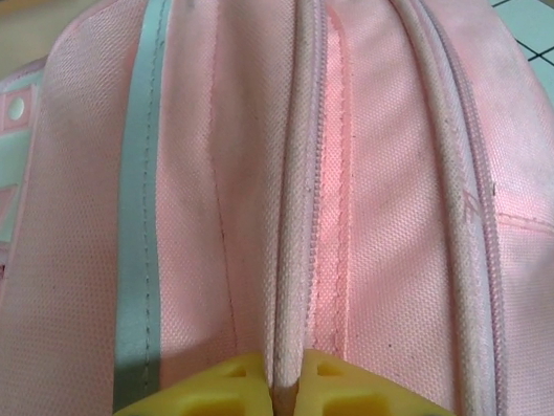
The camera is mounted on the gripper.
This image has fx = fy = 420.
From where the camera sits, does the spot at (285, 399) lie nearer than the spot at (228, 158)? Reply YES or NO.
YES
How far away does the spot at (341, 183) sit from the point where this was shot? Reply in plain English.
Estimated at 10.3 cm.
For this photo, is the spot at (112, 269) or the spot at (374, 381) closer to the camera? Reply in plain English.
The closer one is the spot at (374, 381).
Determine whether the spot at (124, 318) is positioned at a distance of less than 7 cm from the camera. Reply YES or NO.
NO
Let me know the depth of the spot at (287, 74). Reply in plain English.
About 10.1 cm.
